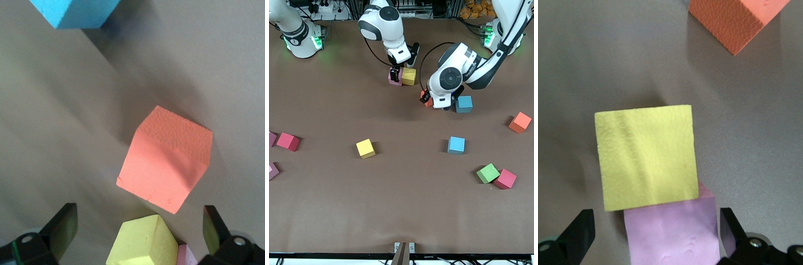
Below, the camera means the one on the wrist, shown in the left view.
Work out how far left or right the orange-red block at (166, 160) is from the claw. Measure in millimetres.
Right: 20 mm.
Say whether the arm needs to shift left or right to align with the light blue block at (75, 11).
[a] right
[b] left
b
